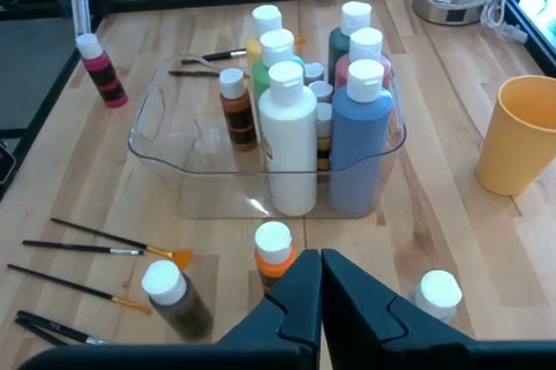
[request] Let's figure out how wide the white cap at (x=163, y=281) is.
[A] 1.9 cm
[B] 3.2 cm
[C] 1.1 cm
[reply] [B]
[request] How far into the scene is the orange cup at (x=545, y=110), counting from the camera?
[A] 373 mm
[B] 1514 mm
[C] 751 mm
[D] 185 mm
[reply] [A]
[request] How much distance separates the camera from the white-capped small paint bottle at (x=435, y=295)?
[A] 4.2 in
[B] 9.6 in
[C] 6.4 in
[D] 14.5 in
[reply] [B]
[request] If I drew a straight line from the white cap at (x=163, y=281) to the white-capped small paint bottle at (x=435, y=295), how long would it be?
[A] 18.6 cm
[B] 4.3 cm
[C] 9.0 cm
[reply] [A]
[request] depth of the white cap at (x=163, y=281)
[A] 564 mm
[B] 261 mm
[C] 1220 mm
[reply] [B]
